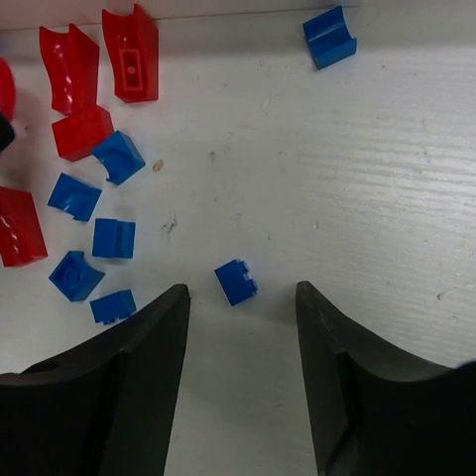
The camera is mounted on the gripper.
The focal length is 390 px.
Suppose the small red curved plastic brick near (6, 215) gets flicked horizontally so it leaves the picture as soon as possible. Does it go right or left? left
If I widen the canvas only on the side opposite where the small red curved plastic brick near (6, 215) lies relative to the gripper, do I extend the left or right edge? right
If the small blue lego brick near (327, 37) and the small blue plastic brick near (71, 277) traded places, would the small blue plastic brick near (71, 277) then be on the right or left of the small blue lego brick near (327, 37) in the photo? right
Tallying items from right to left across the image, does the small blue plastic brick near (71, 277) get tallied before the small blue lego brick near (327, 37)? no
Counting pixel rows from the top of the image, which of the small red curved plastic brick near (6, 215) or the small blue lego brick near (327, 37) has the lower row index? the small blue lego brick
